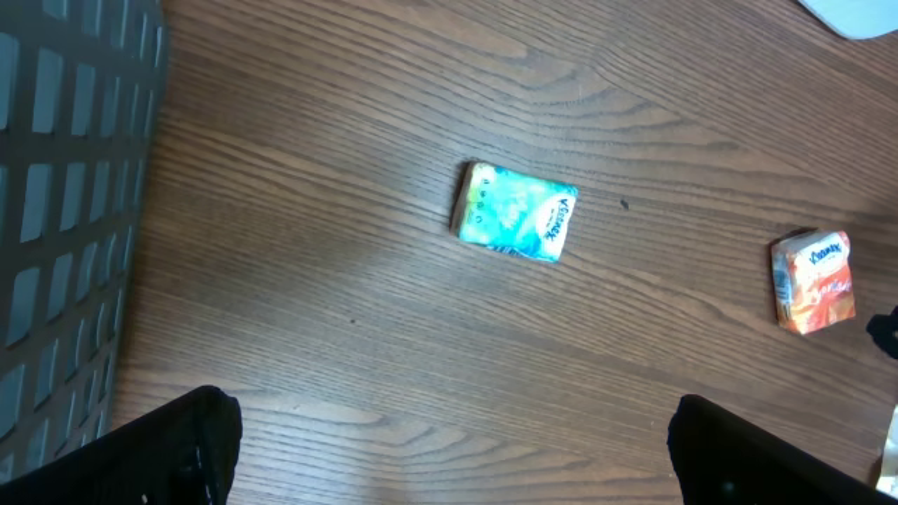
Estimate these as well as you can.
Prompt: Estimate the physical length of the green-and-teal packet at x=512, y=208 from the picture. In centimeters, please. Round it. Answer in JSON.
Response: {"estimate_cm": 8}

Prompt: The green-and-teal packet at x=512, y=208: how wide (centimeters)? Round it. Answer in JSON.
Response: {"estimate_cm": 5}

